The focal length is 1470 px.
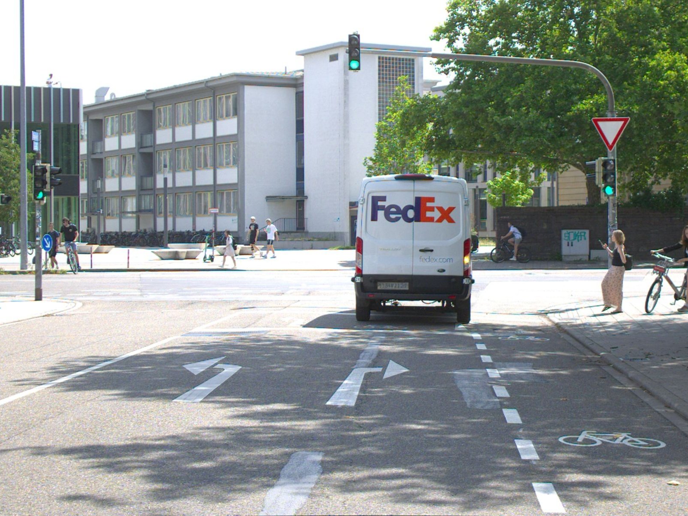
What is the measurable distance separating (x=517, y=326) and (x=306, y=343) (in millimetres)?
6314

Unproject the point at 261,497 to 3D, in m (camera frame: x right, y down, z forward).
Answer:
(-0.47, 1.37, 8.51)

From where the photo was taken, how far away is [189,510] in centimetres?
809

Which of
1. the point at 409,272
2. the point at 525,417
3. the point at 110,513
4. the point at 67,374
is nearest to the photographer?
the point at 110,513

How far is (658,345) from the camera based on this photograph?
20162 mm

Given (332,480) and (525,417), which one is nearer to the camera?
(332,480)

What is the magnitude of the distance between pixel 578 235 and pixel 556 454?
53.3 metres

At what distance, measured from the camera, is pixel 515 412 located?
42.4ft

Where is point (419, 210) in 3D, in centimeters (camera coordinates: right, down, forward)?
(126, -79, 2465)

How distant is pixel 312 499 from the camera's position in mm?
8448

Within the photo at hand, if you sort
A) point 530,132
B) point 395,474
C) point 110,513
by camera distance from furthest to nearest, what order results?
1. point 530,132
2. point 395,474
3. point 110,513

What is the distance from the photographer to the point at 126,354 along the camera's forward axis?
732 inches

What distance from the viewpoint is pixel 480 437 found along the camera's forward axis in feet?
37.0

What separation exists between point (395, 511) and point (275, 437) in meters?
2.93

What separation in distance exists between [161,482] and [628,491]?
113 inches

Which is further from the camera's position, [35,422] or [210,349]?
[210,349]

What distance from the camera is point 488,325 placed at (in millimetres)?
25353

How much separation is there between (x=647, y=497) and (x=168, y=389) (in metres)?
6.52

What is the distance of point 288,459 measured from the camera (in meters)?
10.1

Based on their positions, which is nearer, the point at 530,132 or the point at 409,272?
the point at 409,272

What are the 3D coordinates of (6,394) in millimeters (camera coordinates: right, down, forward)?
(-3247, 1307, 14195)

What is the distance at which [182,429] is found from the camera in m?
11.5

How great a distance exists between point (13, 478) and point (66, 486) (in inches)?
20.4
